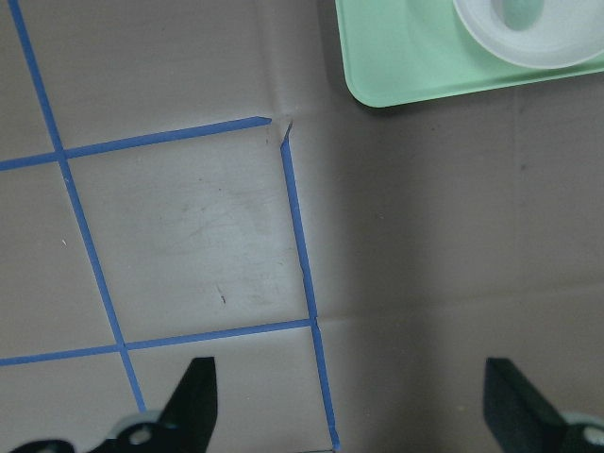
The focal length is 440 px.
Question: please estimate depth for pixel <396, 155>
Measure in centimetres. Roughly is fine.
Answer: 46 centimetres

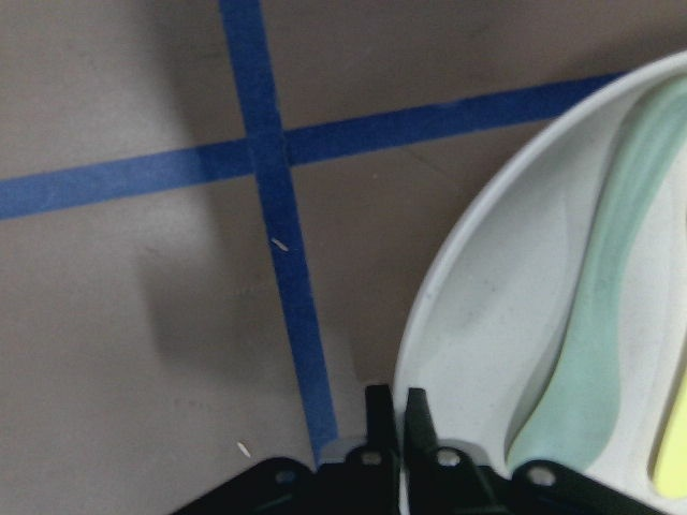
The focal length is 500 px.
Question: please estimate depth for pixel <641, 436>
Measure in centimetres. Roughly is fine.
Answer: 20 centimetres

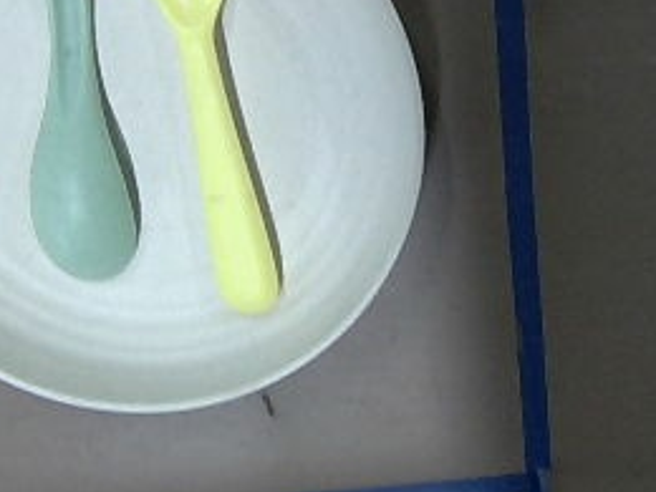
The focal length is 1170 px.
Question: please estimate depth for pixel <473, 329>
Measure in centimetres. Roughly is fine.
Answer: 40 centimetres

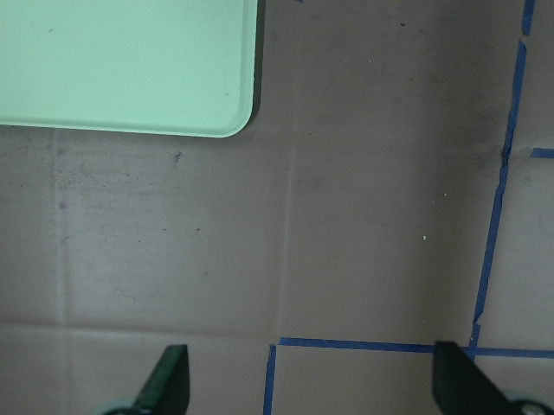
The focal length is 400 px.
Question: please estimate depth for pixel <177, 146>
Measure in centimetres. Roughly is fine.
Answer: 43 centimetres

